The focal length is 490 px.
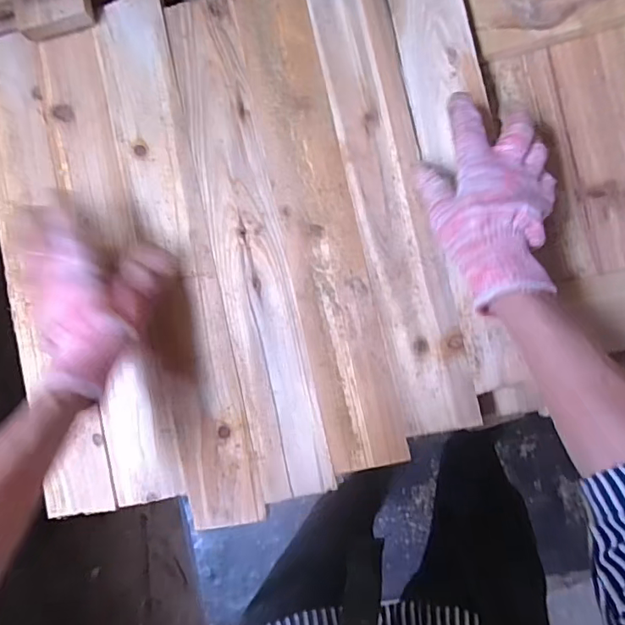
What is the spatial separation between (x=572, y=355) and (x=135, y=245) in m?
0.398

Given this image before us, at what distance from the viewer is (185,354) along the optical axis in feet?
1.589

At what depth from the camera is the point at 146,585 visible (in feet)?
6.689

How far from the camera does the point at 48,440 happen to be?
0.362m

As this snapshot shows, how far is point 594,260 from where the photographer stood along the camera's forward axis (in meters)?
0.483

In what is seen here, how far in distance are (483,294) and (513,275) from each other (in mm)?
26

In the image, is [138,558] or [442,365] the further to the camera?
[138,558]

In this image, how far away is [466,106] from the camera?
0.416 metres

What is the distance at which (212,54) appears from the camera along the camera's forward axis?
1.615 ft

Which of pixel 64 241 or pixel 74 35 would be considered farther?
pixel 74 35

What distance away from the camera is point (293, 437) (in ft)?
1.543

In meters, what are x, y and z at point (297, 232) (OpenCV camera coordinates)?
(-0.014, -0.077, 0.475)

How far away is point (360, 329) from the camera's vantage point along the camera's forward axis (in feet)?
1.529

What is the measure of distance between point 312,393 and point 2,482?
0.824 feet

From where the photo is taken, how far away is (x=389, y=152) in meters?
0.470

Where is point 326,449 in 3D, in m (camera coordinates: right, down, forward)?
(0.013, 0.129, 0.465)

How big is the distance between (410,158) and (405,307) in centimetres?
14.2

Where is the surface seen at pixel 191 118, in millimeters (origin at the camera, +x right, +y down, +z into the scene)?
(-120, -193, 491)

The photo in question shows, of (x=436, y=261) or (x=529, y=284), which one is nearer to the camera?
(x=529, y=284)

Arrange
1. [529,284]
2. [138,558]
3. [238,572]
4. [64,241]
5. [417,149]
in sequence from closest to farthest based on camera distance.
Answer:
[529,284], [64,241], [417,149], [238,572], [138,558]

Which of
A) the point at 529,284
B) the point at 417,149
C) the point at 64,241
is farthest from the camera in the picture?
the point at 417,149

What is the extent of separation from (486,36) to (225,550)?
4.017 feet

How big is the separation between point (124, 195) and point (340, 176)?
217 mm
